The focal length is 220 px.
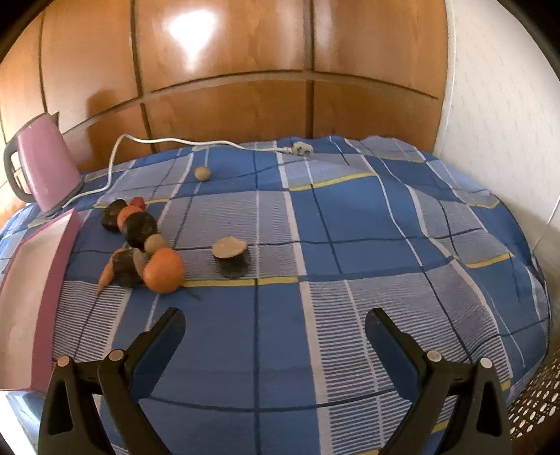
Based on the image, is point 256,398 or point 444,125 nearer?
point 256,398

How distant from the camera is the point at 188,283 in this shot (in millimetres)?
188

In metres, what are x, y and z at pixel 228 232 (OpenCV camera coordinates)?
(-0.058, 0.006, 0.245)

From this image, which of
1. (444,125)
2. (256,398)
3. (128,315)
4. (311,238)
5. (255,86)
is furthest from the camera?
(444,125)

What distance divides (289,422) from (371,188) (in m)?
0.280

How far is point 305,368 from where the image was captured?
5.00 inches

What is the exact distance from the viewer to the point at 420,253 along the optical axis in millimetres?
212

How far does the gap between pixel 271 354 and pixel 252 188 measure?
0.234 meters

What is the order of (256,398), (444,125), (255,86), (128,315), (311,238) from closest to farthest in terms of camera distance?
(256,398), (128,315), (311,238), (255,86), (444,125)

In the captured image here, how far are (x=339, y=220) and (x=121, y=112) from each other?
567 millimetres

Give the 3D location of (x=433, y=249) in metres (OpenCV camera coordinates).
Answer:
(0.184, 0.023, 0.214)

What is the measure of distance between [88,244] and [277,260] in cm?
27.4

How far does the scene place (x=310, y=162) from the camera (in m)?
0.321

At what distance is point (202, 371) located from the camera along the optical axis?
124mm

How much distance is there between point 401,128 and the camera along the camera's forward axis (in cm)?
48.1

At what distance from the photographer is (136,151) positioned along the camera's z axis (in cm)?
46.3

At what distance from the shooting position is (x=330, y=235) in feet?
0.783

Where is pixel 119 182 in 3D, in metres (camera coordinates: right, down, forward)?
(-0.338, -0.103, 0.367)

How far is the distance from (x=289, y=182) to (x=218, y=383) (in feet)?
0.894

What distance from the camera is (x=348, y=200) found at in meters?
0.284

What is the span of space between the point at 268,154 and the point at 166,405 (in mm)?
355

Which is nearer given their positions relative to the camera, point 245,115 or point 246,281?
point 246,281

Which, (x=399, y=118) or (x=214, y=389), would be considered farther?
(x=399, y=118)
